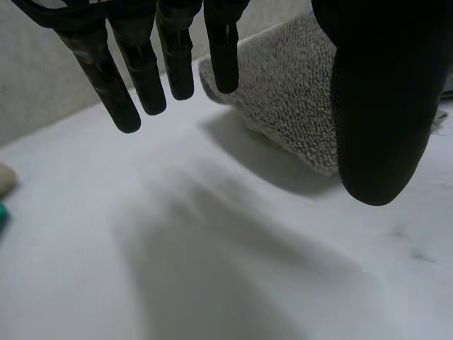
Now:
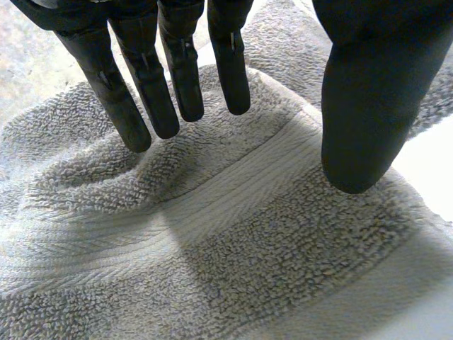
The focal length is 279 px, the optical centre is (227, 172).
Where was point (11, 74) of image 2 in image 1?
out of view
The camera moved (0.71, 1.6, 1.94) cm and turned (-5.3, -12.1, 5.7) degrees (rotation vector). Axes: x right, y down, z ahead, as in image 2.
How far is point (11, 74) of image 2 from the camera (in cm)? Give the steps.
In image 1: out of view, so can't triangulate
Depth ~ 55.2 cm
